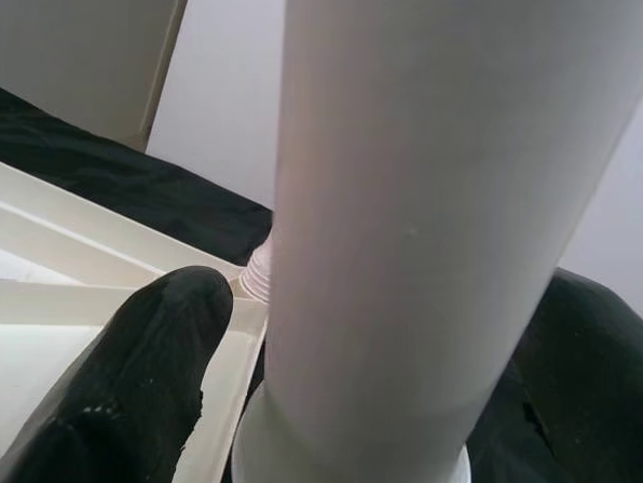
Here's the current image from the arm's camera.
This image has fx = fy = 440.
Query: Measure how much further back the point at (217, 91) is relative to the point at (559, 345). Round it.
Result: That's about 16 inches.
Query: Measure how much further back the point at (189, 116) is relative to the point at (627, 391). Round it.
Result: That's about 17 inches.
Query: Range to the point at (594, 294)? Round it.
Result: The camera is 3 inches from the point at (594, 294).
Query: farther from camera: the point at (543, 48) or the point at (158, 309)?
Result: The point at (158, 309) is the farther one.
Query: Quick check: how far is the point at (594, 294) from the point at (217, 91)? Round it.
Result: It comes to 19 inches.
